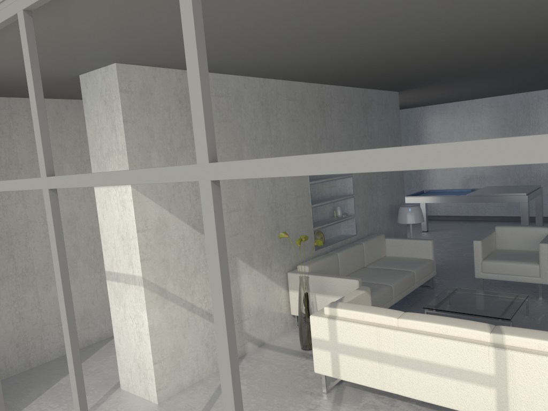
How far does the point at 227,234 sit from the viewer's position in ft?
13.6

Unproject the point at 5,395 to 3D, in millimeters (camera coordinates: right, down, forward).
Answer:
(-2223, 1571, 3930)

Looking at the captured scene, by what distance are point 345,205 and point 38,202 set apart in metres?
3.44

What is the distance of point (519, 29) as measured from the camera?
3.41 meters

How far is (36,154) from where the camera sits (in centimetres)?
447

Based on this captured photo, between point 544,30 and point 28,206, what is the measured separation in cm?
457

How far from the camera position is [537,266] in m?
5.02

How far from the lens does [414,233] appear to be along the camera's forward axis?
921cm

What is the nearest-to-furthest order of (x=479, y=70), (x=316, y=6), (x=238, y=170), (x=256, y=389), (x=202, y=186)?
(x=238, y=170), (x=202, y=186), (x=316, y=6), (x=256, y=389), (x=479, y=70)

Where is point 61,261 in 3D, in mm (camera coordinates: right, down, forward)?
(-887, 234, 1984)

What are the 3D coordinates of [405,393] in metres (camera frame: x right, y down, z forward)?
(0.84, 1.20, 3.05)

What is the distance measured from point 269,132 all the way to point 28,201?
234 centimetres

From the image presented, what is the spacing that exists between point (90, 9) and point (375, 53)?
7.76 ft

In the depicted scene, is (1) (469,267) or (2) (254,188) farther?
(1) (469,267)

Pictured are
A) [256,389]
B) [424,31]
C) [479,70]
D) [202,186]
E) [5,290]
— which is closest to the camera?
[202,186]

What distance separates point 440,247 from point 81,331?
5.61 meters

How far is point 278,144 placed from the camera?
15.4 ft

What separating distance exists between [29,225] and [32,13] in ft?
9.17

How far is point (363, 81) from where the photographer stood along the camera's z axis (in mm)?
5356

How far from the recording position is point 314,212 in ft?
18.2

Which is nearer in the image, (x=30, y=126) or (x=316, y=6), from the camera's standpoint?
(x=316, y=6)

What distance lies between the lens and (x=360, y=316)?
3.25m

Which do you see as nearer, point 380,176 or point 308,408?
point 308,408
